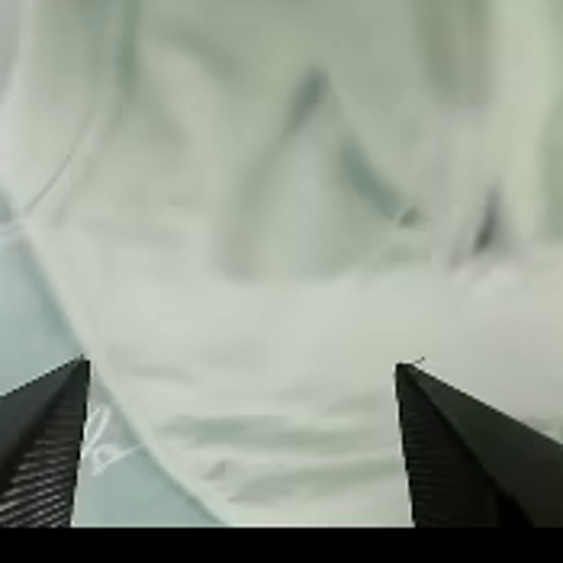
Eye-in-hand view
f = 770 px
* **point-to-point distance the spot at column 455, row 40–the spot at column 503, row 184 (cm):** 5.8
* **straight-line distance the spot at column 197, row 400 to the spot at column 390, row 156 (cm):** 13.0
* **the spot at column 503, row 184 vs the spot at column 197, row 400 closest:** spot at column 503, row 184
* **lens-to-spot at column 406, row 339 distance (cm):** 30.0
